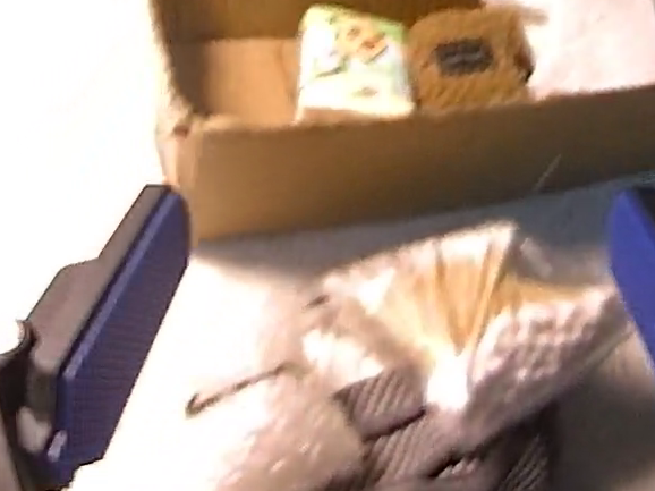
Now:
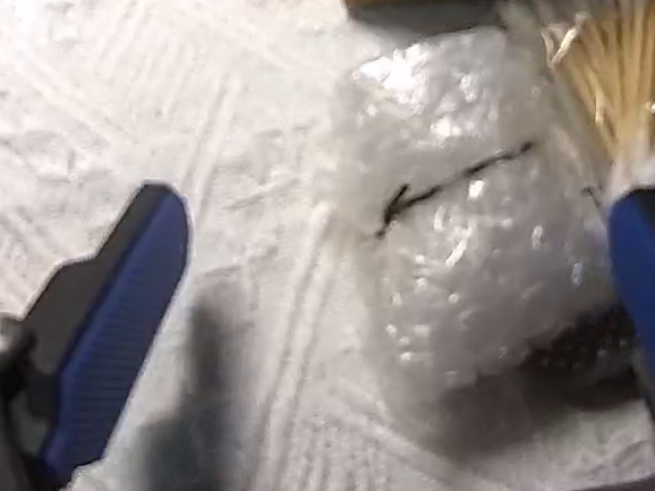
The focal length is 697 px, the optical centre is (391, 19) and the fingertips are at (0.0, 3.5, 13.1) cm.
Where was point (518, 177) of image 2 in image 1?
[298, 380]
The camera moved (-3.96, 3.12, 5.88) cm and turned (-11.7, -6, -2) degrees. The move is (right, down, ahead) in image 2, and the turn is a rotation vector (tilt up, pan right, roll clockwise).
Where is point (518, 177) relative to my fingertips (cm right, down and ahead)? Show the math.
Match in image 1: (298, 380)
Lens distortion: too large to triangulate
Estimated depth ≈ 12.2 cm
Right of the camera = (x - centre x) * depth / focal length = (518 - 391) * 12.2 / 697 = 2.2 cm
Down from the camera = (y - centre y) * depth / focal length = (177 - 19) * 12.2 / 697 = 2.8 cm
Offset = (right, down, depth) - fingertips = (2.2, 2.8, 12.2) - (0.0, 3.5, 13.1) = (2.2, -0.7, -0.9) cm
If I closed now, would that point be between the fingertips? maybe
